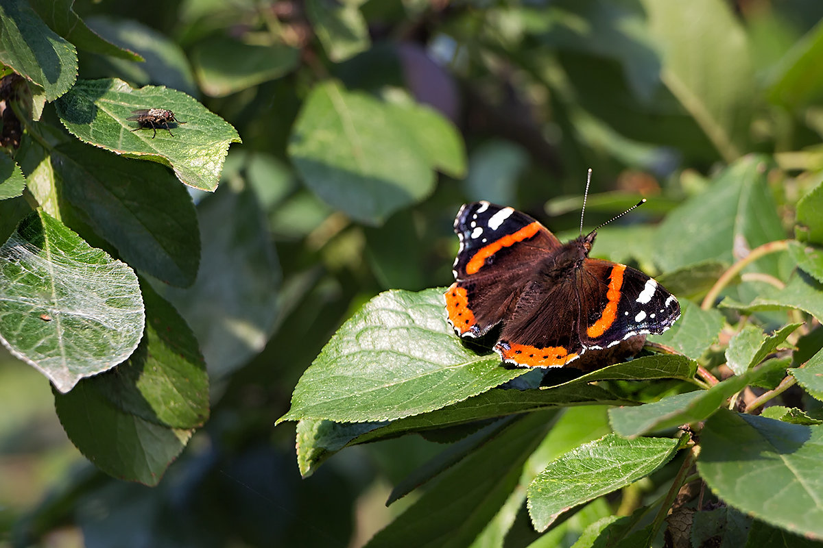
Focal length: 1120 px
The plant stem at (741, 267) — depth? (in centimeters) The estimated depth of the plant stem at (741, 267) from the camera is 26.3 cm.
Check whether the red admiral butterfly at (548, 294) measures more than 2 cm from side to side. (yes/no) yes
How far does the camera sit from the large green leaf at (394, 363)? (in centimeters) Measured from the camera, the large green leaf at (394, 363) is 21.3 cm away.
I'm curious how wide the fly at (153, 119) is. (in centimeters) Edge to edge, the fly at (153, 119) spans 0.6 cm.
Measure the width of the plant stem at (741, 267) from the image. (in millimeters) In reality, the plant stem at (741, 267) is 2 mm wide.
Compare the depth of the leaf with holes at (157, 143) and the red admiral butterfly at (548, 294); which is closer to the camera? Checking the leaf with holes at (157, 143) against the red admiral butterfly at (548, 294), the one with less depth is the leaf with holes.
